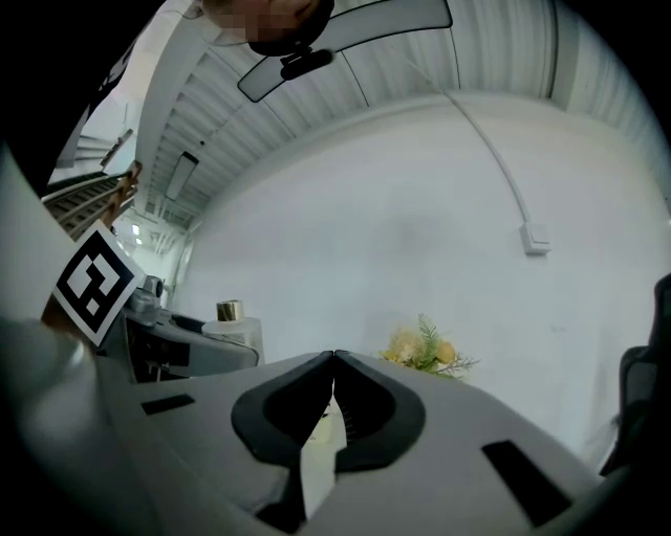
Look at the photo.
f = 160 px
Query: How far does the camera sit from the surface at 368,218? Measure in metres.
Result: 0.535m.
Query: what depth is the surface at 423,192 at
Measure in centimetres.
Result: 46.4cm.
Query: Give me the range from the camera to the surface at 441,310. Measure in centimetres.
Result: 35.7cm.
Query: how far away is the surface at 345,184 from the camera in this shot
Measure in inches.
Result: 25.0in.
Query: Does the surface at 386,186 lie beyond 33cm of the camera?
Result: Yep.
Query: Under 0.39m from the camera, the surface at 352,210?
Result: Nope.
